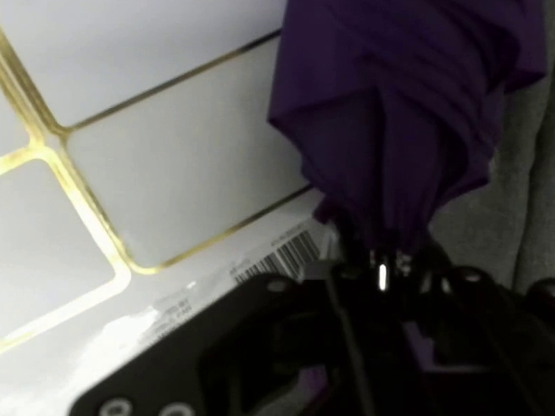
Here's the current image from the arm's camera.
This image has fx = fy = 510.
So which is further, the purple umbrella at pixel [404, 71] or pixel [55, 378]?
Pixel [55, 378] lies farther out.
So which is further, pixel [452, 203] or pixel [145, 119]?
Pixel [452, 203] lies farther out.
So which is further, pixel [57, 389] or pixel [219, 38]?
Pixel [57, 389] lies farther out.
So which is further, pixel [417, 123] or pixel [134, 366]?
Pixel [417, 123] lies farther out.
Kindly provide the distance between pixel [145, 119] and pixel [219, 38].
roughly 3.5 cm
Work out how far the purple umbrella at pixel [404, 71] is from pixel [134, 366].
I get 9.7 cm.
